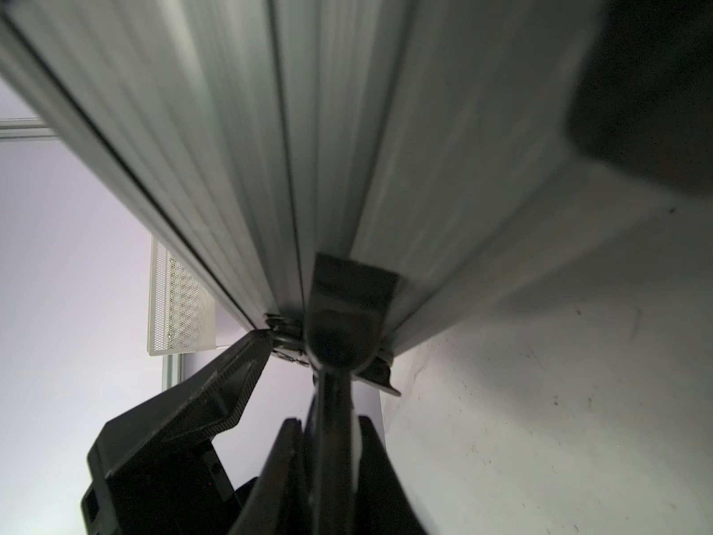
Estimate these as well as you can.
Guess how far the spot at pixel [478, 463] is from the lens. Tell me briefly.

It's 234mm away.

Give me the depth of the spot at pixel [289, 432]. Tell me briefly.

Roughly 78mm.

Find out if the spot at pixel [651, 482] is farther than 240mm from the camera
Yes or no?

No

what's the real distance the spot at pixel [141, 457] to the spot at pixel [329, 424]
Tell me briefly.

They're about 127mm apart.

